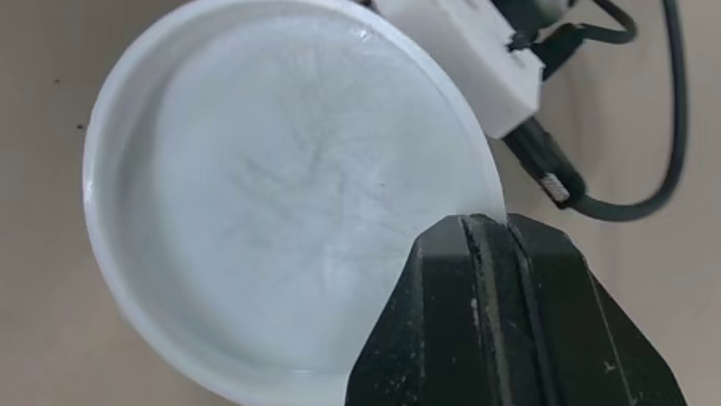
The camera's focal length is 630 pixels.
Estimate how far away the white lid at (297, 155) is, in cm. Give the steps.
Real span ≈ 6.4 cm
Endpoints: (145, 336), (400, 34)
Apparent span = √((400 - 145)² + (336 - 34)²) = 395 px
Distance from the camera = focal length · real span / apparent span = 630 · 6.4 / 395 = 10.2 cm
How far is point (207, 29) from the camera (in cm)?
10.0
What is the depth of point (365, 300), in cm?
10.8
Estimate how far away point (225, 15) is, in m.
0.099
